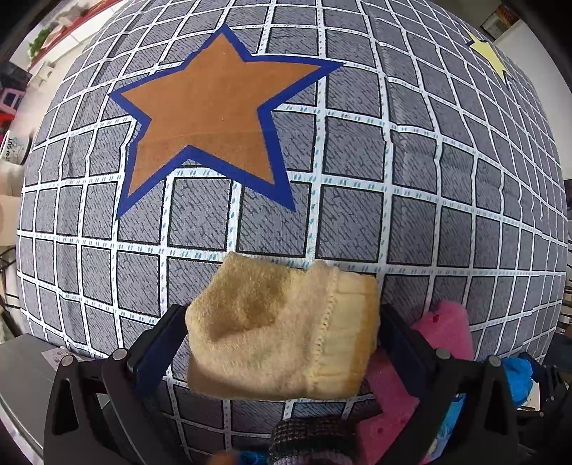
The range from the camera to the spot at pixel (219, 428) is 9.5 centimetres.
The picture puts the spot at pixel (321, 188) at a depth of 9.0 centimetres.
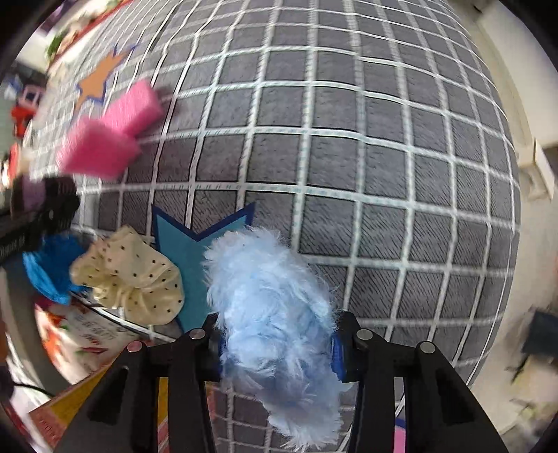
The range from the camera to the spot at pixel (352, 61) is 12.5 centimetres.
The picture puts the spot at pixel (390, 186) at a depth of 12.8 centimetres.
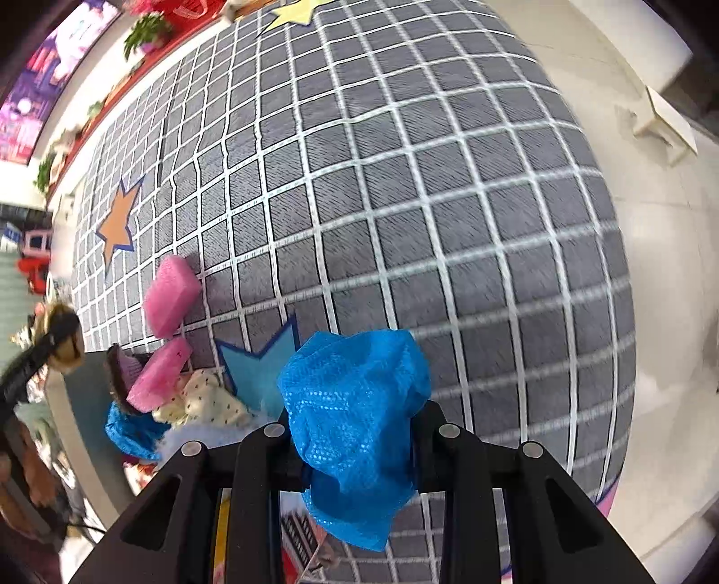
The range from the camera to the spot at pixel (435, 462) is 7.0 centimetres.
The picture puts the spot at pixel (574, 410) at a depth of 16.0 centimetres.
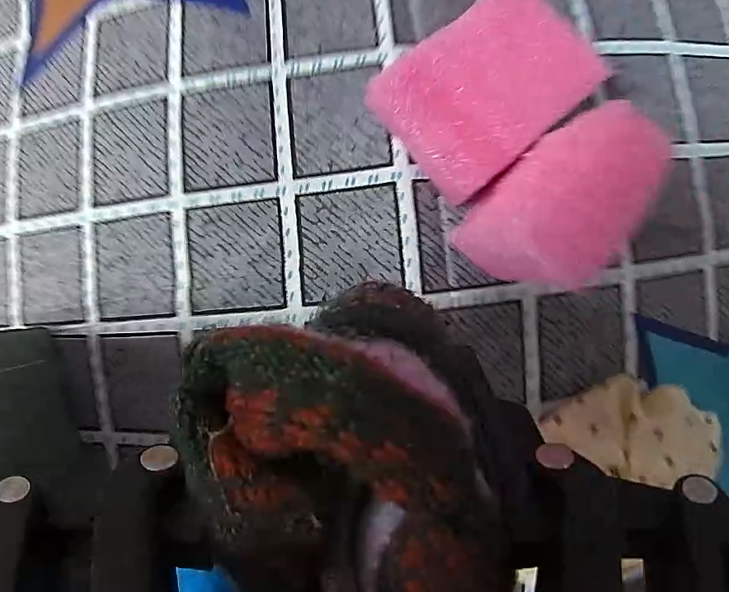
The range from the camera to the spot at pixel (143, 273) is 15.6 centimetres.
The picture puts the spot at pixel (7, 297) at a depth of 15.8 centimetres.
